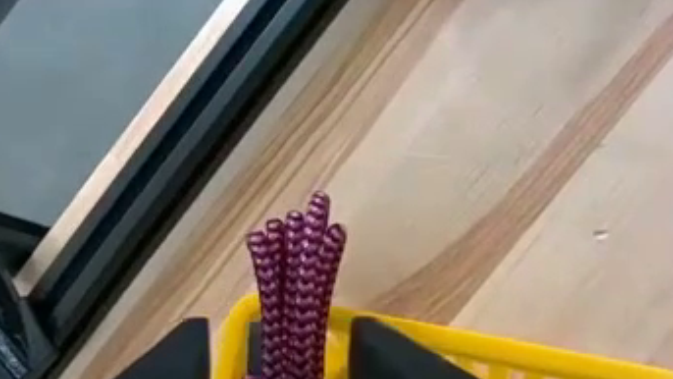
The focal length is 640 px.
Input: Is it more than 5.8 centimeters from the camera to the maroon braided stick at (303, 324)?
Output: Yes
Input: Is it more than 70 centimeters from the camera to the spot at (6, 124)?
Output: Yes
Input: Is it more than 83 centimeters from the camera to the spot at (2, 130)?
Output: Yes
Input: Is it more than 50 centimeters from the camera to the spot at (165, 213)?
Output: No
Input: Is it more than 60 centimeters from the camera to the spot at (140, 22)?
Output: Yes
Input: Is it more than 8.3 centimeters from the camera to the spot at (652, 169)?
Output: Yes
